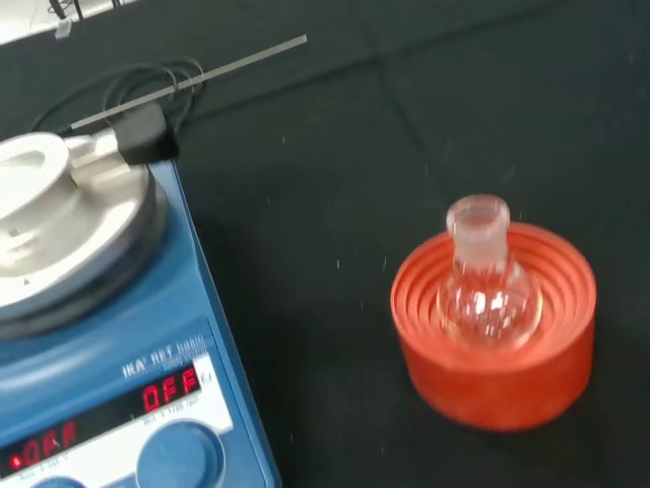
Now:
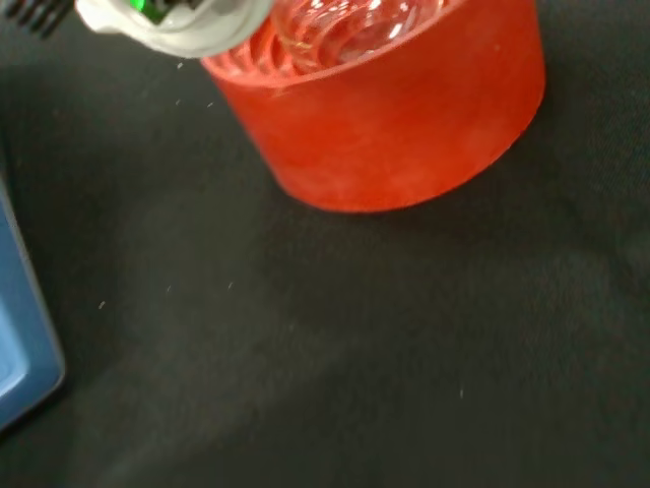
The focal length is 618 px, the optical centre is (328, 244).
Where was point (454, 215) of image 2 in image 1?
[528, 444]
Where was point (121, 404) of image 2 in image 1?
out of view
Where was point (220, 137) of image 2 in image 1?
[373, 334]
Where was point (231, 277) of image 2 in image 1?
[382, 445]
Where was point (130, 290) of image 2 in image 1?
[313, 436]
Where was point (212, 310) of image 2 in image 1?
[370, 466]
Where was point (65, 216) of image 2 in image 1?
[262, 364]
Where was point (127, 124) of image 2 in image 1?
[303, 301]
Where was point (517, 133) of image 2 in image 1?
[571, 401]
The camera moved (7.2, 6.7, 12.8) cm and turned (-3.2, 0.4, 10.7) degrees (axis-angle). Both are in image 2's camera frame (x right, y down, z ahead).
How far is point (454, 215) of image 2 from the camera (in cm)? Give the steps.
In image 1: (528, 444)
Lens distortion: small
Corrected for the turn = (528, 444) rotated by (3.2, -0.4, -10.7) degrees = (550, 367)
Disparity in y = 367 - 215 = 152 px
Pixels from centre = 367 - 244 = 123 px
Depth = (focal length * move down - pixels from centre * move ahead) / disparity = (618 * 6.7 - 123 * 12.8) / 152 = (4140.6 - 1574.4) / 152 = 2566.2 / 152 = 16.9 cm
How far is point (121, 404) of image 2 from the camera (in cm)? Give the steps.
In image 1: out of view, so can't triangulate
Depth ~ 17.7 cm
